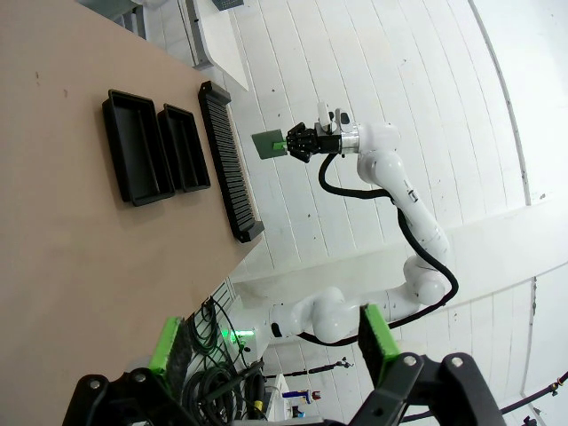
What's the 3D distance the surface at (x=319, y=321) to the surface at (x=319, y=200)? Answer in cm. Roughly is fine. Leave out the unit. 120
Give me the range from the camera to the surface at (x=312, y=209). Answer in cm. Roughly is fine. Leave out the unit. 206
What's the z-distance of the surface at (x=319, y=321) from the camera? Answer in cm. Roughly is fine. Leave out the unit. 93
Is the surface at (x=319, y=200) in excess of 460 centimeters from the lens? No
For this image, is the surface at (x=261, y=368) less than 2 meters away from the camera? Yes
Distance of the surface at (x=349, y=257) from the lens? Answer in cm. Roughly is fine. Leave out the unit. 203
